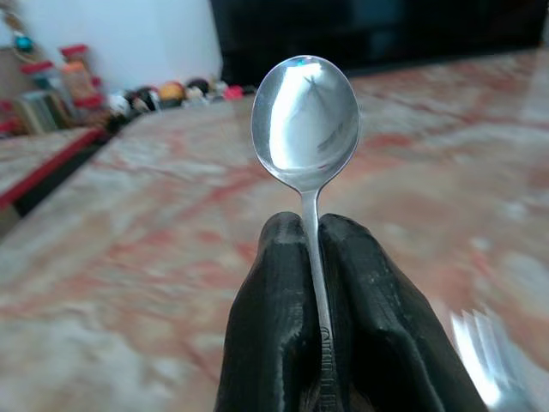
what is distance of the spoon to the camera
Use cm. If it isn't there, say "NOT_FOUND". Answer: 12.4 cm
How far does the camera sit from the surface at (262, 92), in cm? Answer: 12.7 cm
For this image, determine the depth of the surface at (189, 233). Use cm. Answer: 33.7 cm
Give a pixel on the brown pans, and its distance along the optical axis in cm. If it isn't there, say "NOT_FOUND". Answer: NOT_FOUND
